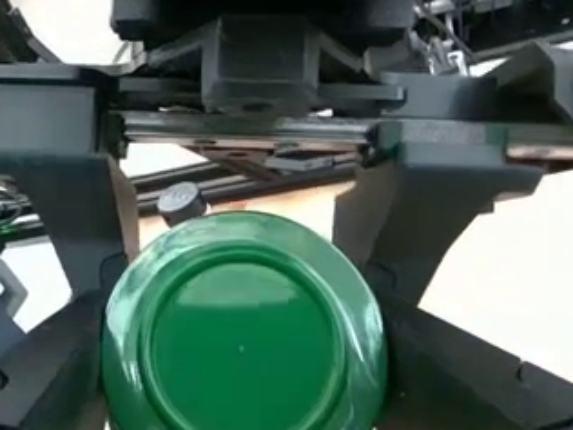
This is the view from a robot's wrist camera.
From where the picture was taken, point <515, 126> is about fourteen centimetres away.
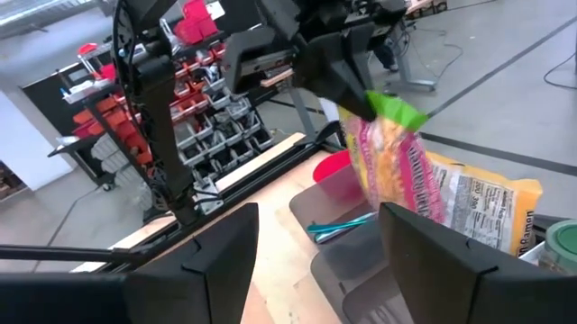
From where the picture was taken, point <476, 67> is about two hundred seventy-nine centimetres away.
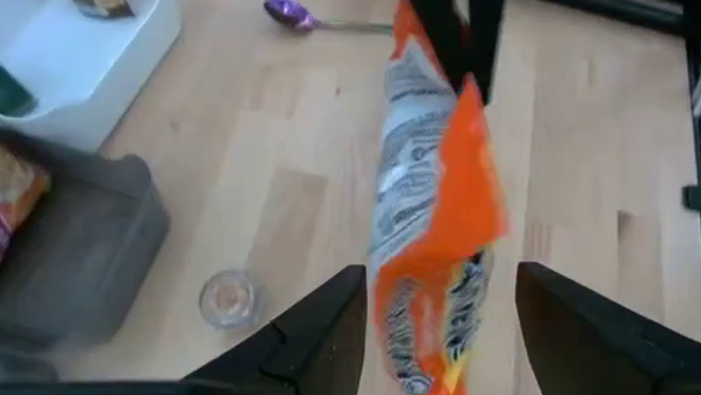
From where the picture was taken, point <500, 391> is about thirty-six centimetres away.
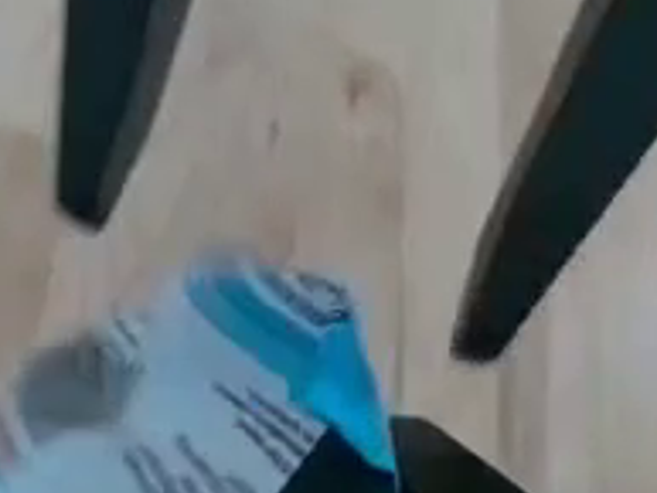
From where the picture was taken, point <488, 28> is about fifty-three centimetres away.
